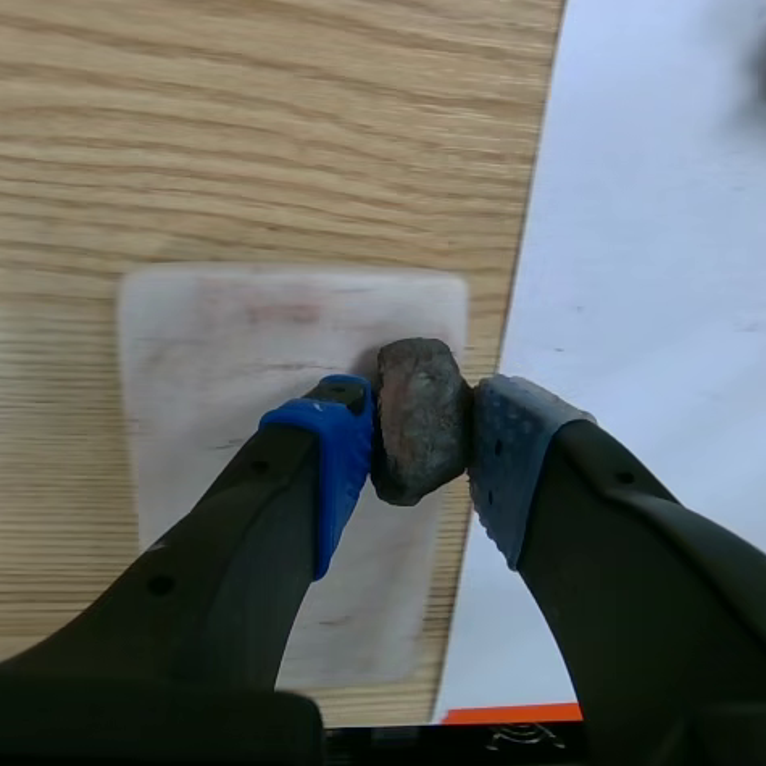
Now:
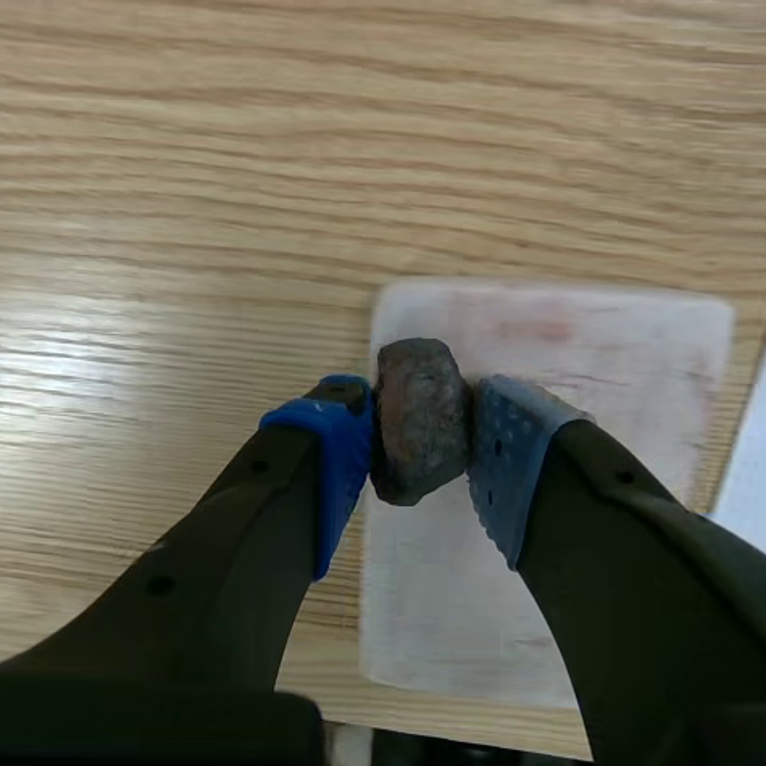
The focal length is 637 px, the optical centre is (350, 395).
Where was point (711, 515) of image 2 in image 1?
hidden
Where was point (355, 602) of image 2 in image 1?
hidden
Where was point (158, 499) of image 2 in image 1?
out of view
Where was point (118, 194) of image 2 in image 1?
out of view
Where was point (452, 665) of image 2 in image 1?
hidden
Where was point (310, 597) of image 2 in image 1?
hidden
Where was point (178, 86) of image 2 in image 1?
out of view
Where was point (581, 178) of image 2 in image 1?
[320, 160]
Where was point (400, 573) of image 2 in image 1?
hidden
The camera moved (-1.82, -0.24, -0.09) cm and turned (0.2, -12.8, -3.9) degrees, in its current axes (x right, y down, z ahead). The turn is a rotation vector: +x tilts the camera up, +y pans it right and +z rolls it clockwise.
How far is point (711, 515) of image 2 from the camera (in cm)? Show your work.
Match in image 1: hidden, so can't triangulate
Depth by eye ≈ 13.4 cm
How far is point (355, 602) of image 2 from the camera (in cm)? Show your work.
Match in image 1: hidden, so can't triangulate
Depth by eye ≈ 15.5 cm
